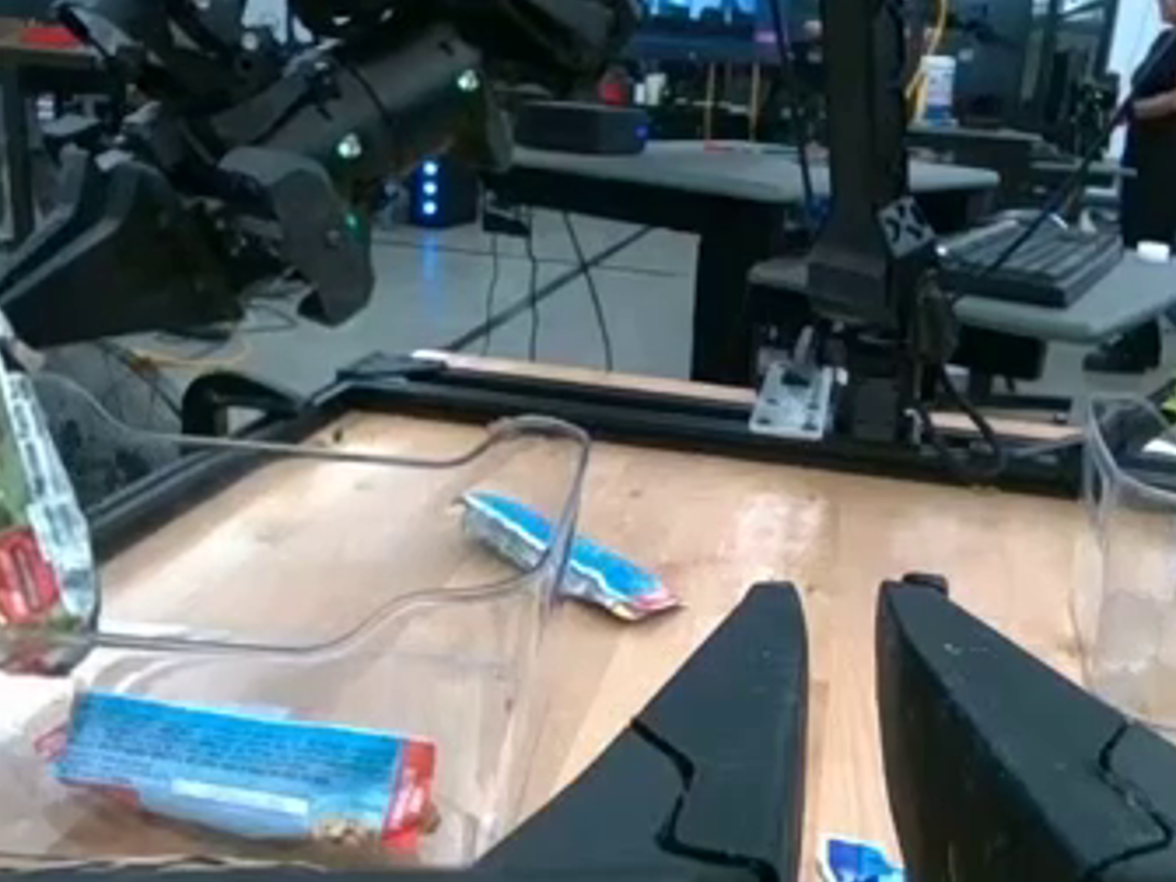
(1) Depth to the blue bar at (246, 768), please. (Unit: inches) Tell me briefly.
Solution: The camera sees the blue bar at (246, 768) at a depth of 14.2in.
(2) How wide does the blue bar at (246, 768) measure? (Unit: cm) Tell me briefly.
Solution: A gripper closing on the blue bar at (246, 768) needs an opening of about 3.9cm.
